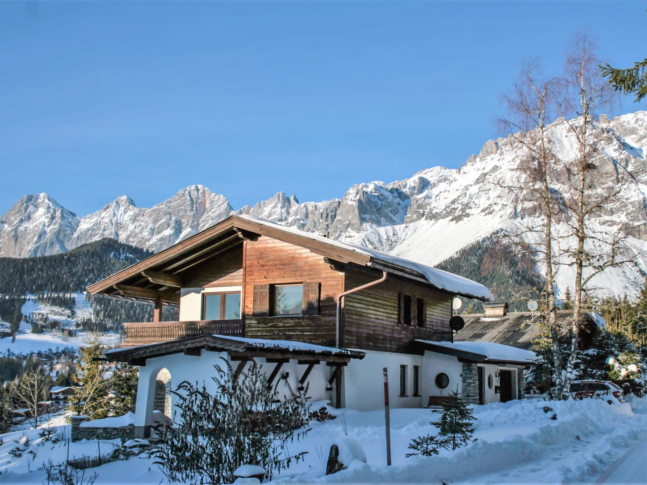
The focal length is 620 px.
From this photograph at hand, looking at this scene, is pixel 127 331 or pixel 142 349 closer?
pixel 142 349

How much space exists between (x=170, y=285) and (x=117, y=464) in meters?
10.5

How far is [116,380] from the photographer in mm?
31734

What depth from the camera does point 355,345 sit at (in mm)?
19438

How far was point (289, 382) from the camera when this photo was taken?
1745 centimetres

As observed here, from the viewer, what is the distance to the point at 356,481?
321 inches

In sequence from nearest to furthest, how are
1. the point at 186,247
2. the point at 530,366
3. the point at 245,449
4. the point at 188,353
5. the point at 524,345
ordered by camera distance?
the point at 245,449 → the point at 188,353 → the point at 186,247 → the point at 530,366 → the point at 524,345

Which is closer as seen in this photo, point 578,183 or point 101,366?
point 578,183

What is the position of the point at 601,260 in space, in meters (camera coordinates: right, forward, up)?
(10.23, 22.83, -0.68)

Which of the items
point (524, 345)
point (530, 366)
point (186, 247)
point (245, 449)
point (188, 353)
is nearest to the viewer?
point (245, 449)

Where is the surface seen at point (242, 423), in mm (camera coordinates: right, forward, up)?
(-1134, 8672, -2537)

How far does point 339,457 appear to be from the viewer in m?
8.69

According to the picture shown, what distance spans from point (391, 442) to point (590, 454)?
3.69 meters

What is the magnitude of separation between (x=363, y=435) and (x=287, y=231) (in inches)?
319

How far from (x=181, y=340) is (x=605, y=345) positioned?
85.4 feet

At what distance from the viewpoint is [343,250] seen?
724 inches

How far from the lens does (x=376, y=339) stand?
68.2ft

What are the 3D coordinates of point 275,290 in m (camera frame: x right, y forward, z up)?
(-1.57, 20.42, -1.58)

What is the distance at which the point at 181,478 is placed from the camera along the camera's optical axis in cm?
937

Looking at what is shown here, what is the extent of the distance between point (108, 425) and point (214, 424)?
10.7 meters

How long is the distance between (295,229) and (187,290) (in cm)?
518

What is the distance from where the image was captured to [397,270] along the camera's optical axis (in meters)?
19.5
